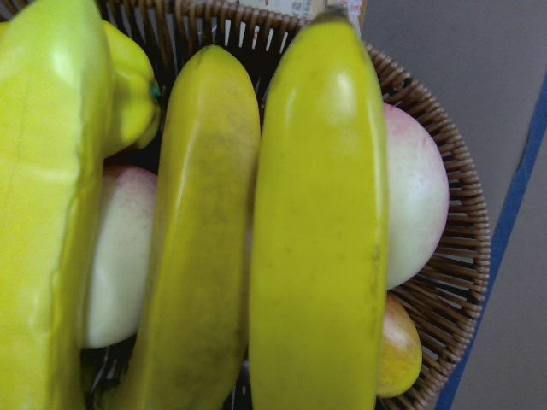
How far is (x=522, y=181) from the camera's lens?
228 millimetres

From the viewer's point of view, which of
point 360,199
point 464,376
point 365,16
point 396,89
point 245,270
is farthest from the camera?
point 464,376

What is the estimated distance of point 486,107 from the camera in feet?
0.72

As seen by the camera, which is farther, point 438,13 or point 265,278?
point 438,13

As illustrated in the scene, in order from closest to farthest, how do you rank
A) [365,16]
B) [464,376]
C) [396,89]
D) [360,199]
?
[360,199] < [396,89] < [365,16] < [464,376]

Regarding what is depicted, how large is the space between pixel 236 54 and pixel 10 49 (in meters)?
0.09

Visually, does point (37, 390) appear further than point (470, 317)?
No

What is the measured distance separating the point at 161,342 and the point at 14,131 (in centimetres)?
7.7

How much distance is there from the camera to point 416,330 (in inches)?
8.24

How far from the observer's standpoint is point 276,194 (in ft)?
0.36

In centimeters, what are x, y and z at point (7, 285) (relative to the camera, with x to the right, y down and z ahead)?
(-7.5, 2.3, 11.0)

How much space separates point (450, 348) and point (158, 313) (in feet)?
0.48

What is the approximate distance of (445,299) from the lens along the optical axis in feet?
0.66

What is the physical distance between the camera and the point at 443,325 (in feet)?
0.66

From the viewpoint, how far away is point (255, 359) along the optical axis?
0.12m

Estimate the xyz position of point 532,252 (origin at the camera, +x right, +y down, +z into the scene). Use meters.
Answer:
(0.154, 0.029, 0.236)

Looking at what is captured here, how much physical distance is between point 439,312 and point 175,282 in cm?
14.2

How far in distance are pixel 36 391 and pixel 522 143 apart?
0.25 m

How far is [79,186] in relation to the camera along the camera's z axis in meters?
0.12

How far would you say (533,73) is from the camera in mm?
217

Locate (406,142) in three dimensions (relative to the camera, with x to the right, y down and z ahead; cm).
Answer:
(5.0, -2.3, 14.9)

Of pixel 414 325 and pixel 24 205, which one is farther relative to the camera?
pixel 414 325

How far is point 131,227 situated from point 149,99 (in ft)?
0.17
